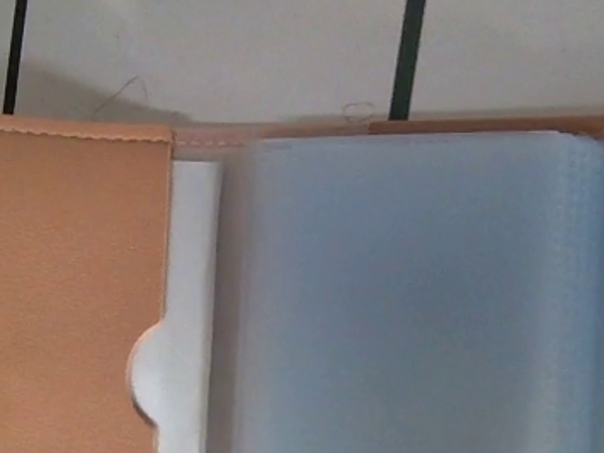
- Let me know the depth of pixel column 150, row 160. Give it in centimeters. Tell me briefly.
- The distance between the lens and pixel column 150, row 160 is 13.8 cm.
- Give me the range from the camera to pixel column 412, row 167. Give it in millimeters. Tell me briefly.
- From the viewpoint of this photo, pixel column 412, row 167 is 121 mm away.
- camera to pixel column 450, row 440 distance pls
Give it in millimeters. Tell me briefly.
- From the lens, pixel column 450, row 440 is about 112 mm away.
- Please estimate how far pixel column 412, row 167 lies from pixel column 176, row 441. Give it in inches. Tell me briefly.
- Measured in 3D, the distance from pixel column 412, row 167 to pixel column 176, row 441 is 2.8 in.
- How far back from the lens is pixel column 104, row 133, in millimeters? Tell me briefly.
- The camera is separated from pixel column 104, row 133 by 136 mm.
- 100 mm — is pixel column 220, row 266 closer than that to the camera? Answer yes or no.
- no
